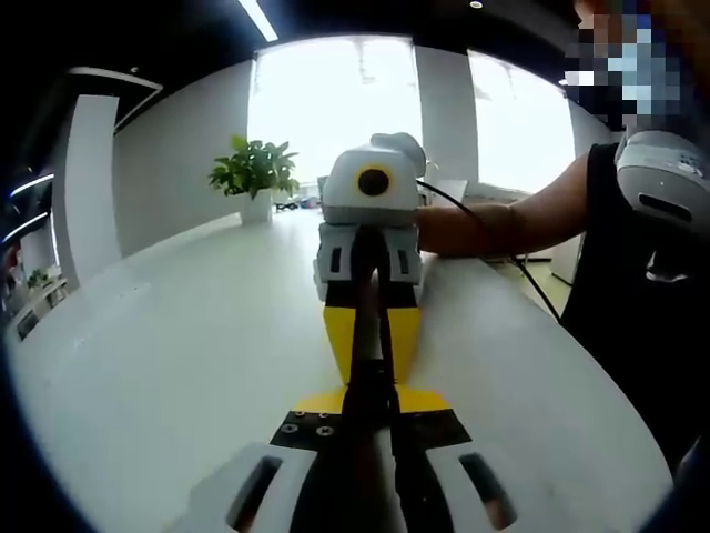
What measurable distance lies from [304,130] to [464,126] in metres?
1.624

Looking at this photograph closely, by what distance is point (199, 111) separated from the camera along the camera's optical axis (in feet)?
5.231

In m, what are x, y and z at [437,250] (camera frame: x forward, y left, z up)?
(0.342, -0.107, 0.044)

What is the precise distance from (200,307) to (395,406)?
258mm

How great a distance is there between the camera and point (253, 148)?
728 millimetres

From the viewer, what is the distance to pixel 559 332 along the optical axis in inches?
6.32

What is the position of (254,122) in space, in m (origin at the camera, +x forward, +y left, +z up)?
(1.857, 1.170, 1.643)

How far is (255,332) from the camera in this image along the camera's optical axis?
0.627 feet

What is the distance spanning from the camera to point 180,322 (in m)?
0.200

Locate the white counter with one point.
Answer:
(168, 366)

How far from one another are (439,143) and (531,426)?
244.5 centimetres

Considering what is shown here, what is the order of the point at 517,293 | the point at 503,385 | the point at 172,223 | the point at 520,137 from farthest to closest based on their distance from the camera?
the point at 172,223 > the point at 520,137 > the point at 517,293 > the point at 503,385

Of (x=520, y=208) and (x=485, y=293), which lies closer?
(x=485, y=293)

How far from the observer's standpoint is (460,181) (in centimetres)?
139.4

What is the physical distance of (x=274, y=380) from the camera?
0.463 ft

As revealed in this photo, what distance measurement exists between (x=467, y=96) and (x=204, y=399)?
9.273 ft

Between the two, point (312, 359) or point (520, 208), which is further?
point (520, 208)

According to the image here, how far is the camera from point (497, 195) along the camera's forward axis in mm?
2142
